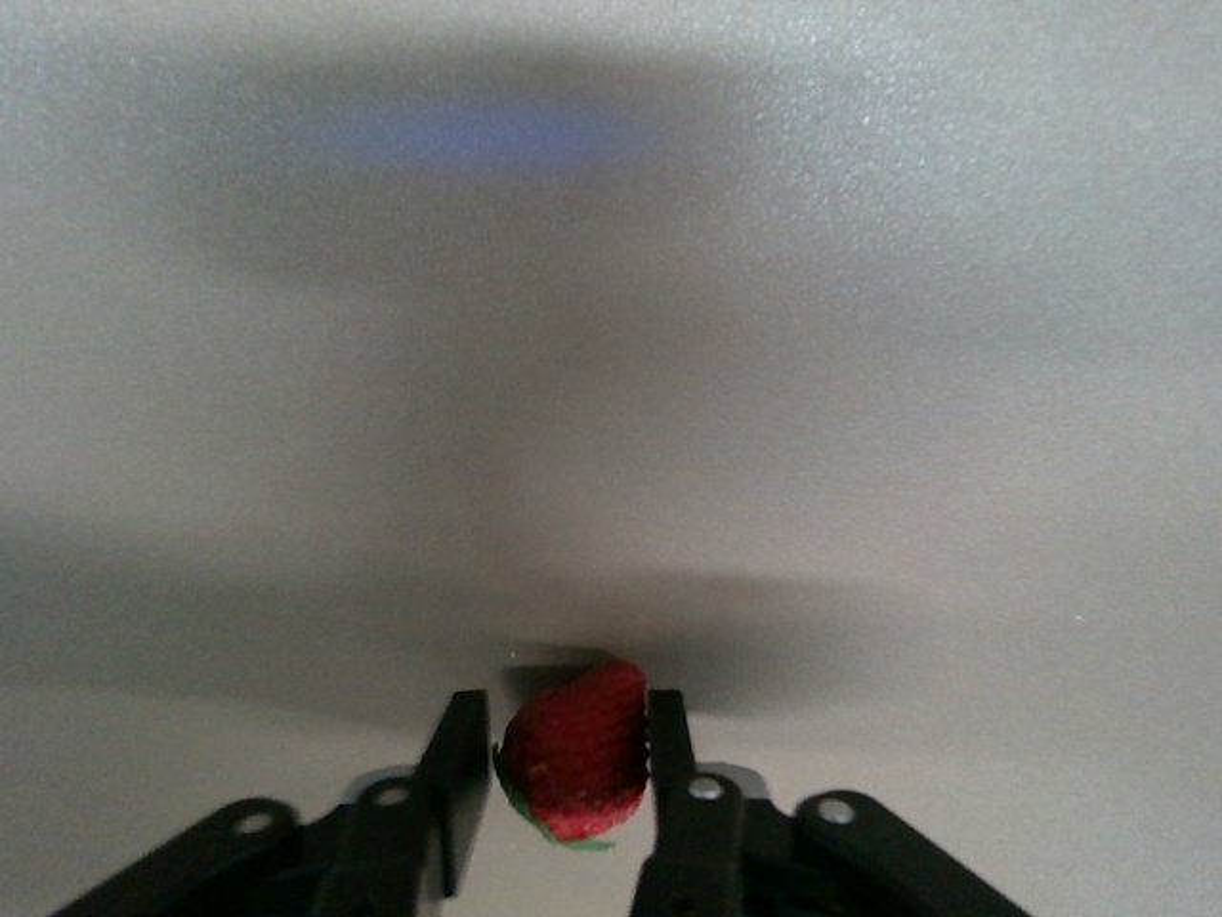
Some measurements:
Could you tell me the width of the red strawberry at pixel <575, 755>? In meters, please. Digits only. 0.029
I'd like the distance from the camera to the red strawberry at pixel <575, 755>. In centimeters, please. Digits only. 14.0
